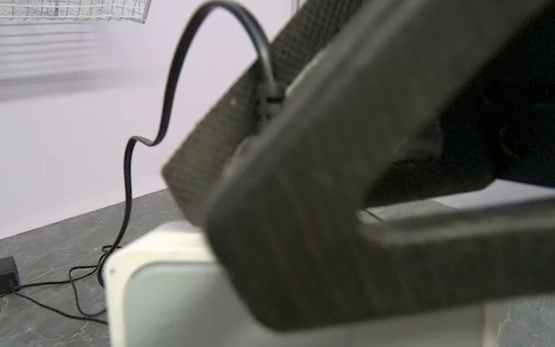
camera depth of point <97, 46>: 63 cm
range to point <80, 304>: 42 cm
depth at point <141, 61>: 68 cm
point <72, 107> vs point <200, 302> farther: point <72, 107>
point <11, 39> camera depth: 55 cm
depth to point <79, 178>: 63 cm
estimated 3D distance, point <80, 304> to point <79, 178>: 26 cm
